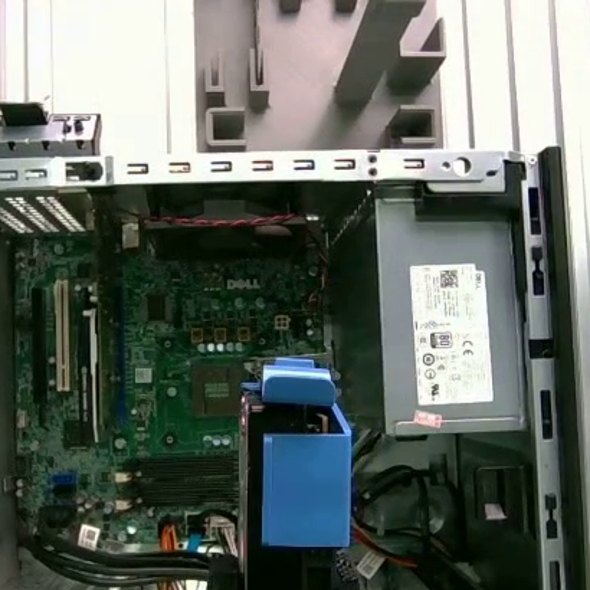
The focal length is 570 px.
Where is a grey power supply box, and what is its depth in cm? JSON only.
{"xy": [425, 291], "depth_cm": 31.8}
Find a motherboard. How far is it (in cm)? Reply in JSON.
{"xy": [140, 344], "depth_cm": 44.9}
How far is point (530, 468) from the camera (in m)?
0.31
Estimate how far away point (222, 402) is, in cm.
44.8
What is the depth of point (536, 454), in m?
0.31
